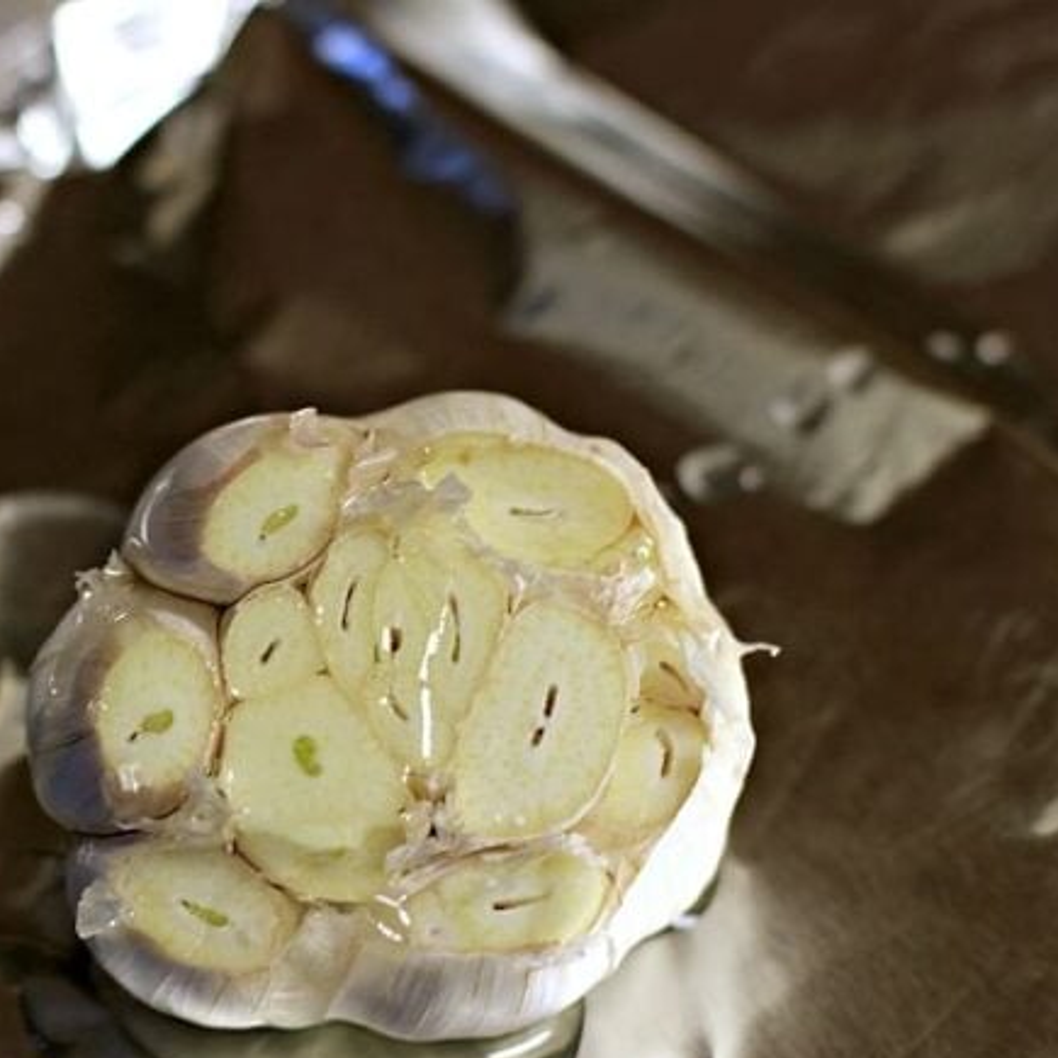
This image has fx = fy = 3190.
<question>Does the garlic clove at (122, 706) fit in 3 cm of space side to side? Answer yes or no.</question>
<answer>Yes.</answer>
<question>From where this photo was taken, how far away is the garlic clove at (122, 706)? [cm] A rough figure will do.</question>
<answer>Roughly 23 cm.</answer>
